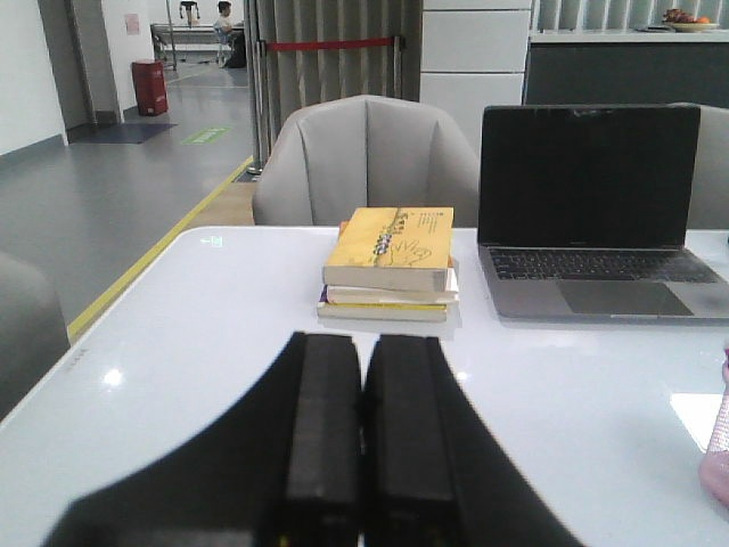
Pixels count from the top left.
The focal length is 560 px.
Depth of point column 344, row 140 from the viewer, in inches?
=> 46.4 inches
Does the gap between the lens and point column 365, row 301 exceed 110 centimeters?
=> no
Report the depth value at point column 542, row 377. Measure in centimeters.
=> 55.8 centimeters
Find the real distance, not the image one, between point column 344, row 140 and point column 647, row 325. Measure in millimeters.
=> 720 millimeters
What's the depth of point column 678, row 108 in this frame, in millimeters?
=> 780 millimeters
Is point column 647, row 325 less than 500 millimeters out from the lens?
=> no
